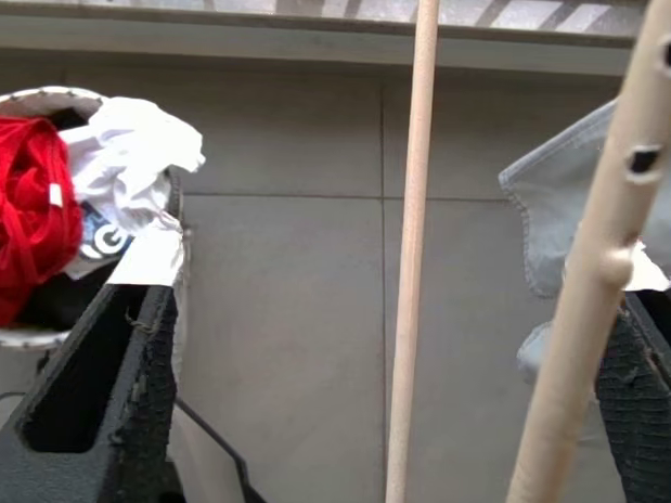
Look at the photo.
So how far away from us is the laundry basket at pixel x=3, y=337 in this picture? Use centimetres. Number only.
93.9

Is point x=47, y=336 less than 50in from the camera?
Yes.

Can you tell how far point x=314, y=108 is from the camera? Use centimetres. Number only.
131.5

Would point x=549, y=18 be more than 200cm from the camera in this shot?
No.

